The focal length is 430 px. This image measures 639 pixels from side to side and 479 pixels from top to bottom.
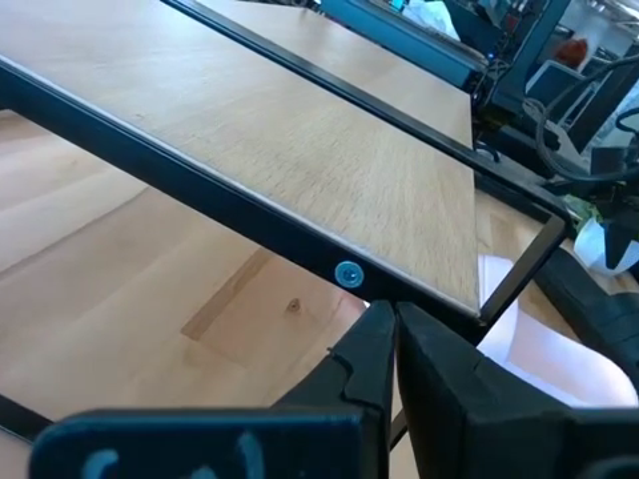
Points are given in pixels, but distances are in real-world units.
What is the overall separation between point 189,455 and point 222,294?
10.26 inches

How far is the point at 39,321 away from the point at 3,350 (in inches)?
0.85

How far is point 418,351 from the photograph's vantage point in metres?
0.077

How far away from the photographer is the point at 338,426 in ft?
0.113

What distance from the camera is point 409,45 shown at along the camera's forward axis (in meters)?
1.099

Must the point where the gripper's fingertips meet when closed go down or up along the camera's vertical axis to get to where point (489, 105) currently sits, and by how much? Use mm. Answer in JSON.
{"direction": "up", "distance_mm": 230}

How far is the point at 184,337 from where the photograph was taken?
0.838 ft

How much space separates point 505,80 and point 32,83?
65.8cm

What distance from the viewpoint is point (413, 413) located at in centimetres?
8.3

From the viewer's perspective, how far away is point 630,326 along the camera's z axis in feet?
1.324

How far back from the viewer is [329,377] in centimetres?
6.6

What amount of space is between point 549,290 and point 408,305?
1.643 feet

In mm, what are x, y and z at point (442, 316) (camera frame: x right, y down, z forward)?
(32, 20, 111)

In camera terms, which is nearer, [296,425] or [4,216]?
[296,425]

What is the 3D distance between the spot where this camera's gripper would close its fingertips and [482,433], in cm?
5.8

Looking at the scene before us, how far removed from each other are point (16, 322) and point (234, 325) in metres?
0.110

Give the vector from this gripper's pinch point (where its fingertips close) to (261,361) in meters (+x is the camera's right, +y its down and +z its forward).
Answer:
(-0.052, 0.051, 0.146)

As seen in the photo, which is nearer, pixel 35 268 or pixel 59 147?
pixel 35 268

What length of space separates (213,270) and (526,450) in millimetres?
283

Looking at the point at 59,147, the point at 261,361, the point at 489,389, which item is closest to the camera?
the point at 489,389

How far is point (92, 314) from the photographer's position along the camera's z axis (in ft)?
0.816

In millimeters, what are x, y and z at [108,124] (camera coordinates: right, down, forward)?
(-54, -30, 115)

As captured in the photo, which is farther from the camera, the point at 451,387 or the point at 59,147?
the point at 59,147

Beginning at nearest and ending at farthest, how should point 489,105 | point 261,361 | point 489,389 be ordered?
point 489,389, point 261,361, point 489,105

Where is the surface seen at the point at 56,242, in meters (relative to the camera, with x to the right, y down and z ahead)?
(-0.163, 0.002, 0.281)

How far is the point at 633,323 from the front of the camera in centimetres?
40.3

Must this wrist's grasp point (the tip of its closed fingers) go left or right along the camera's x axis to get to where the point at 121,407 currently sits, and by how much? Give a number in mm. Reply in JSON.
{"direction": "left", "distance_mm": 113}
